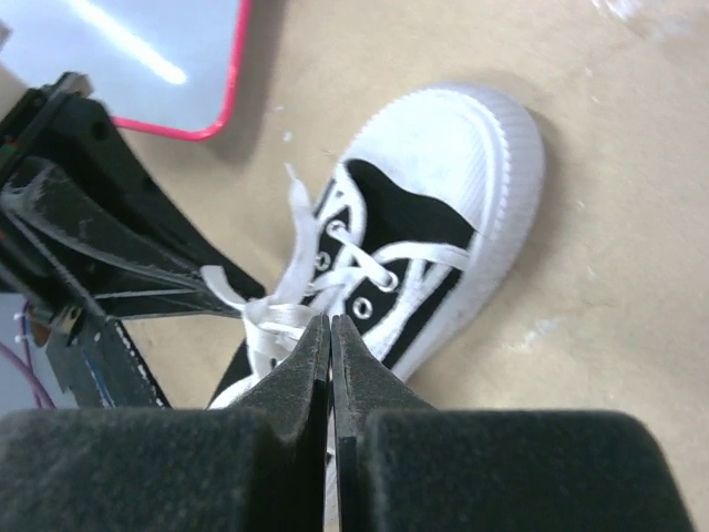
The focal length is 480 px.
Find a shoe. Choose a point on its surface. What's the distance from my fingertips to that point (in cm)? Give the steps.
Where the fingertips would meet: pixel (330, 323), depth ≈ 15.0 cm
Shoe: pixel (413, 229), depth ≈ 19.2 cm
Ahead = object depth - fingertip depth = 19.2 - 15.0 = 4.2 cm
Right of the fingertips ≈ 3.3 cm
Down from the fingertips ≈ -3.3 cm
Straight-line distance = sqrt(ahead^2 + right^2 + down^2) = sqrt(4.2^2 + 3.3^2 + (-3.3)^2) = 6.3 cm
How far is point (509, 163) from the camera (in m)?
0.17
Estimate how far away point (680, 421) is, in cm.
16.8
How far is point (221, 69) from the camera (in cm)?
30.0
